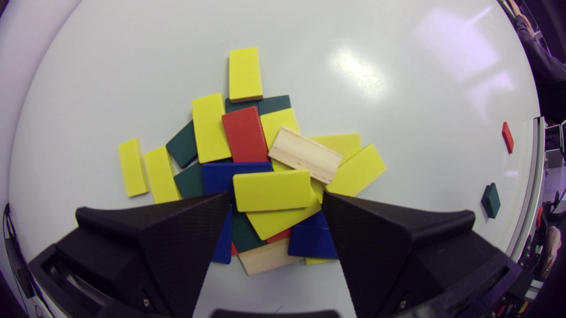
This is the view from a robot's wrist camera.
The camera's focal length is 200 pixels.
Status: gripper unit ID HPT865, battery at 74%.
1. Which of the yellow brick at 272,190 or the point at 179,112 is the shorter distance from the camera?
the yellow brick at 272,190
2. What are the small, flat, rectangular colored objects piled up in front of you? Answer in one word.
Blocks
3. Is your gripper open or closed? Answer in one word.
Open
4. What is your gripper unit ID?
My gripper unit ID is HPT865.
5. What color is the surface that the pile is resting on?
The surface is white.
